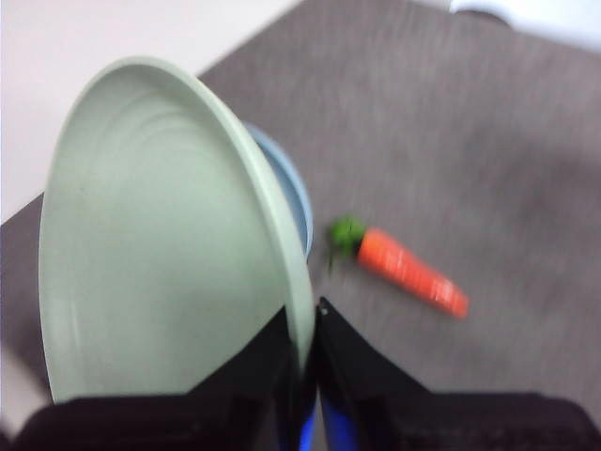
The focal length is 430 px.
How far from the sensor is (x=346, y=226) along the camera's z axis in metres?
0.52

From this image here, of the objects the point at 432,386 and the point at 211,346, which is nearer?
the point at 211,346

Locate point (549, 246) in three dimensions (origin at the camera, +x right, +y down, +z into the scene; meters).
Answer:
(0.287, 0.024, 0.508)

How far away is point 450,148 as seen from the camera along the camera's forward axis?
2.005 ft

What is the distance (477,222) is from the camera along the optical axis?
539 millimetres

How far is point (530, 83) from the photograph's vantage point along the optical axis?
0.67m

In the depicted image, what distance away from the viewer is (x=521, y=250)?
510 millimetres

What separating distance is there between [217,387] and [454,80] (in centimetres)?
71.5

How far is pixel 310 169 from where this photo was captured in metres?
0.62

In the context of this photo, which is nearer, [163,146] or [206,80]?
[163,146]

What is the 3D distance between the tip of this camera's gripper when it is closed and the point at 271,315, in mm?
16

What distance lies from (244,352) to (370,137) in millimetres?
582

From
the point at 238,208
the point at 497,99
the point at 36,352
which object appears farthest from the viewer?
the point at 497,99

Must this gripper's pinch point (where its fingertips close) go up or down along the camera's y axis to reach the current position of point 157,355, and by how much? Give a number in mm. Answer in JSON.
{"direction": "down", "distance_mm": 30}

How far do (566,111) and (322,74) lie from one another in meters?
0.38

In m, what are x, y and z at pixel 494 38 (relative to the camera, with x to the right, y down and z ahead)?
(0.324, -0.325, 0.745)

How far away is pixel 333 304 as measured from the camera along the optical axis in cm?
50.4

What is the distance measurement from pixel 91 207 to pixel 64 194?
19 mm

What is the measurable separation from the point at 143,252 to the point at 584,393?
0.44 m

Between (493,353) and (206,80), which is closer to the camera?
(493,353)

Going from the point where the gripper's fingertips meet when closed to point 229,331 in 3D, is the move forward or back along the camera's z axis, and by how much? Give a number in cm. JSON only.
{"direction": "forward", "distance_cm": 2.6}

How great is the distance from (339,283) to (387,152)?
0.22m

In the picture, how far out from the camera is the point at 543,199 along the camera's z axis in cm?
54.6

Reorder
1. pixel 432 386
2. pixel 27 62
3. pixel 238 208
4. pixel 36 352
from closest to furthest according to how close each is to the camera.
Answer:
pixel 238 208 < pixel 432 386 < pixel 36 352 < pixel 27 62

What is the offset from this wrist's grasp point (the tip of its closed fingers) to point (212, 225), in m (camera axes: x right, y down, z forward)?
(-0.036, -0.027, 0.029)

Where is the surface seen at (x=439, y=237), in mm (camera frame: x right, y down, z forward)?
(165, 14, 535)

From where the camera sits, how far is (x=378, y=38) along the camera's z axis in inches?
31.14
